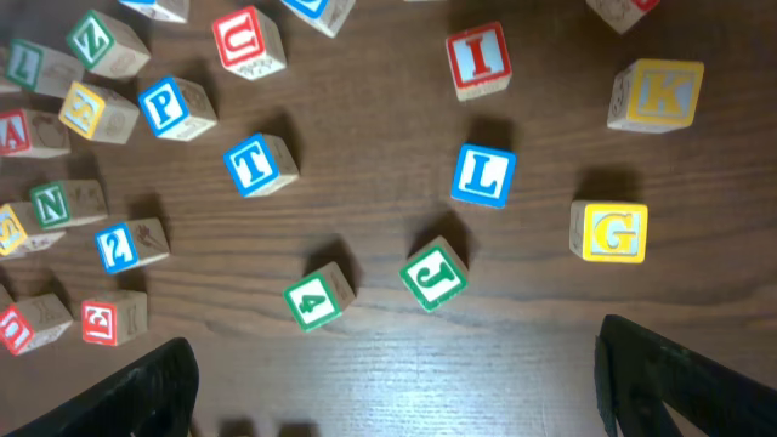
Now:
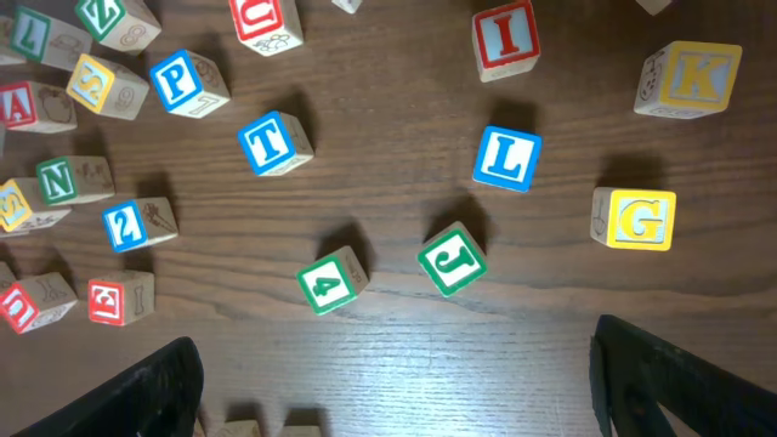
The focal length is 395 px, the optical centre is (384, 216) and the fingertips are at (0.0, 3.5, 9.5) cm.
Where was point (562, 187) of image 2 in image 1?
[542, 201]
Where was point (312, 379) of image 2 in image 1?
[303, 394]
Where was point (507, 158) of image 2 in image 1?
[483, 176]
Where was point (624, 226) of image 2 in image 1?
[599, 239]
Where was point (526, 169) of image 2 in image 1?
[501, 185]
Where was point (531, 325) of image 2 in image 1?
[514, 338]
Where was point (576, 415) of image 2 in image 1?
[562, 427]
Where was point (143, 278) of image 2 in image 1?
[136, 298]
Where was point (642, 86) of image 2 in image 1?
[613, 102]
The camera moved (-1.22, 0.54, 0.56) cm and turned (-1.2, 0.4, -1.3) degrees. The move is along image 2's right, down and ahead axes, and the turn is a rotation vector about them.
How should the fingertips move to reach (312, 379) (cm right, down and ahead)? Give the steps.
Same point in image 1: (303, 394)
Lens distortion: small
Corrected for the turn = (303, 394) rotated by (1.2, -0.4, 1.3) degrees = (297, 383)
Shift in x = 297 − 312 = -15 px
Pixels from centre = 297 − 384 = -87 px
Depth = (focal length × move right − pixels from centre × move ahead) ÷ shift = (395 × (-1.22) − (-87) × 0.56) ÷ (-15) = (-481.9 − (-48.72)) ÷ (-15) = -433.18 ÷ (-15) = 28.9 cm
Right of the camera = (x − centre x) × depth ÷ focal length = (312 − 384) × 28.9 ÷ 395 = -5.3 cm
Down from the camera = (y − centre y) × depth ÷ focal length = (379 − 216) × 28.9 ÷ 395 = 11.9 cm
From the fingertips = (right, down, depth) − fingertips = (-5.3, 11.9, 28.9) − (0.0, 3.5, 9.5) = (-5.3, 8.4, 19.4) cm
Between the fingers? no
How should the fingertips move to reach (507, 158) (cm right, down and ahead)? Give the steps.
Same point in image 1: (483, 176)
Lens distortion: small
Corrected for the turn = (483, 176) rotated by (1.2, -0.4, 1.3) degrees = (481, 170)
Shift in x = 481 − 507 = -26 px
Pixels from centre = 481 − 384 = 97 px
Depth = (focal length × move right − pixels from centre × move ahead) ÷ shift = (395 × (-1.22) − 97 × 0.56) ÷ (-26) = (-481.9 − 54.32) ÷ (-26) = -536.22 ÷ (-26) = 20.6 cm
Right of the camera = (x − centre x) × depth ÷ focal length = (507 − 384) × 20.6 ÷ 395 = 6.4 cm
Down from the camera = (y − centre y) × depth ÷ focal length = (158 − 216) × 20.6 ÷ 395 = -3.0 cm
From the fingertips = (right, down, depth) − fingertips = (6.4, -3.0, 20.6) − (0.0, 3.5, 9.5) = (6.4, -6.5, 11.1) cm
Between the fingers? no
